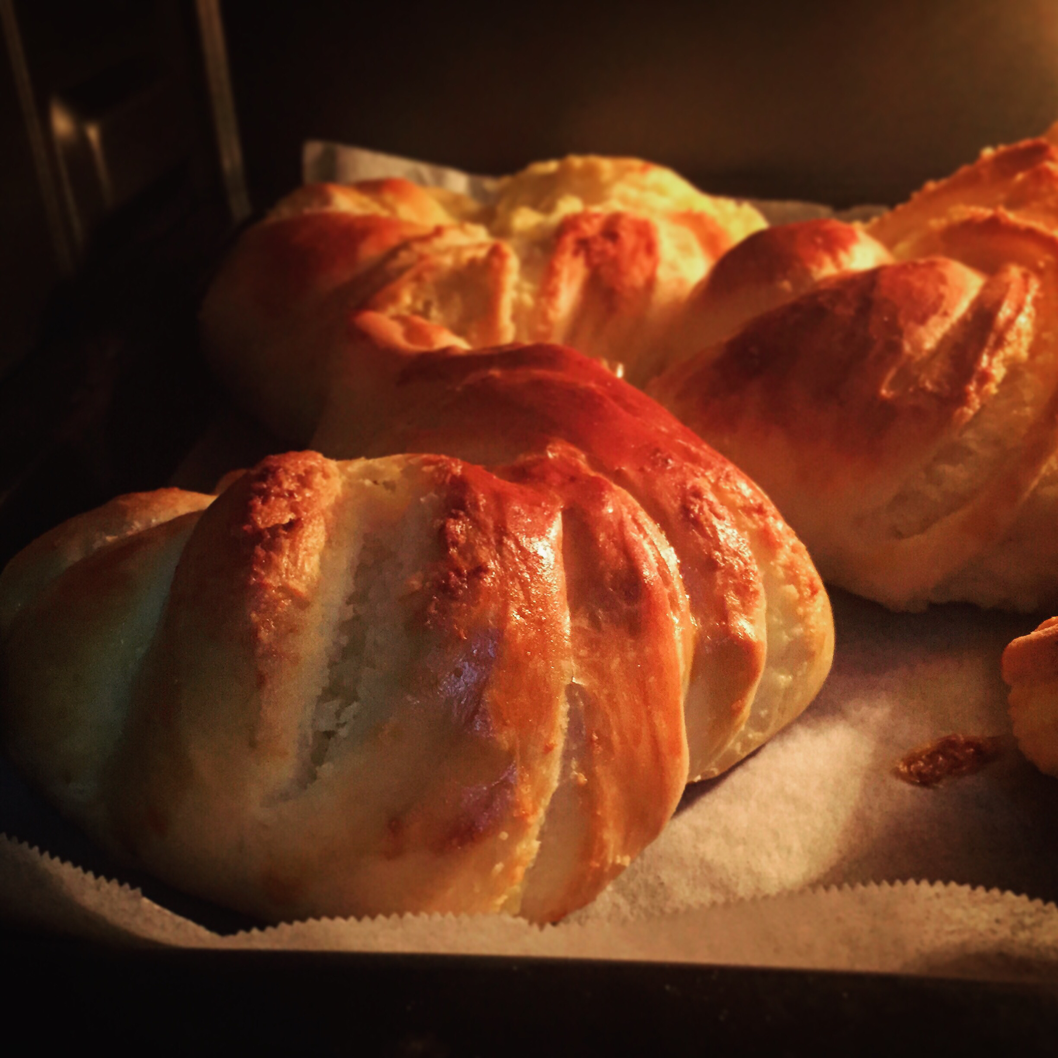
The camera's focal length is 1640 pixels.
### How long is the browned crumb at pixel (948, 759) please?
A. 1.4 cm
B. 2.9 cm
A

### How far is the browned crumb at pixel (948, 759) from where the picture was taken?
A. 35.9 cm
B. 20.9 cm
B

